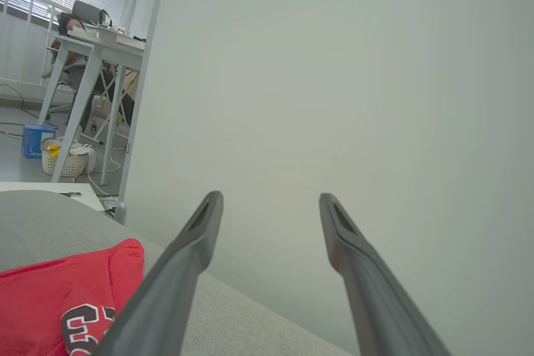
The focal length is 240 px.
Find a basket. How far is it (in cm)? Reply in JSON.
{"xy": [75, 162], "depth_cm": 123.8}
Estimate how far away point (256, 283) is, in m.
0.612
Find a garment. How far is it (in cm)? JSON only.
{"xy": [37, 309], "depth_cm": 26.4}
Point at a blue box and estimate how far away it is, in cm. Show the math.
Position in the image: (37, 132)
Endpoints: (36, 158), (39, 125)
Size in the image = √((39 − 36)² + (158 − 125)²) = 33 px
Actual size ≈ 18.7 cm
Depth = focal length × actual size ÷ size in the image = 240 × 18.7 ÷ 33 = 136.0 cm
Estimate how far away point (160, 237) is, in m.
0.734
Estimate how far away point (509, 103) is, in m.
0.385
